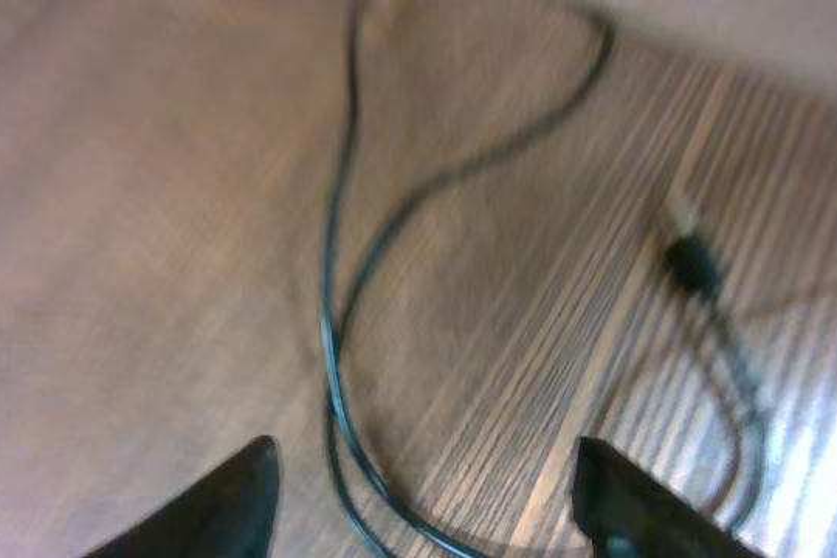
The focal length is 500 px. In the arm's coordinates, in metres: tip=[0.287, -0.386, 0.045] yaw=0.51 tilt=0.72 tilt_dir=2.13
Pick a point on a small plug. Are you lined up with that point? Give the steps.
Small plug: pixel (696, 265)
Going straight down, the gripper lands at: (441, 450)
Gap right in the picture ~ 0.080 m
Gap up in the picture ~ 0.056 m
Picture right, in the arm's axes = (cos(yaw), sin(yaw)) = (cos(0.51), sin(0.51)) = (0.873, 0.488)
Picture up, in the arm's axes = (-sin(yaw), cos(yaw)) = (-0.488, 0.873)
Move = gap right * picture right + gap up * picture up = 0.080 * (0.873, 0.488) + 0.056 * (-0.488, 0.873) = (0.043, 0.088) m
Goal = tip + move = (0.287, -0.386) + (0.043, 0.088) = (0.330, -0.298) m
Distance to move = sqrt(0.043**2 + 0.088**2) = 0.098 m
Lined up (within 0.02 m)? 0.098 >= 0.02, so no
